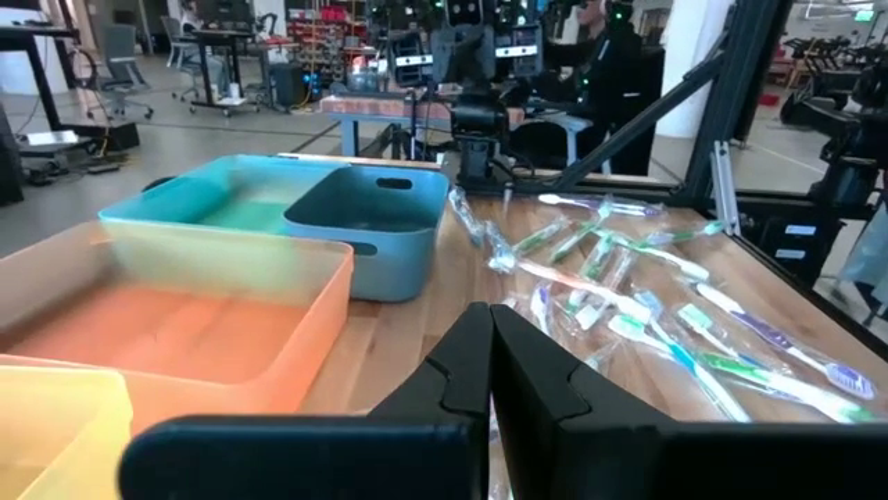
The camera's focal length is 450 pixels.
Input: In this wrist-cam shot, is the toothbrush @ (840, 374) right of the fingers? True or false?
Output: True.
Input: Along the approach vector, what's the offset from the TCP to the toothbrush @ (840, 374)? Roughly is fine.
Output: ~20 cm.
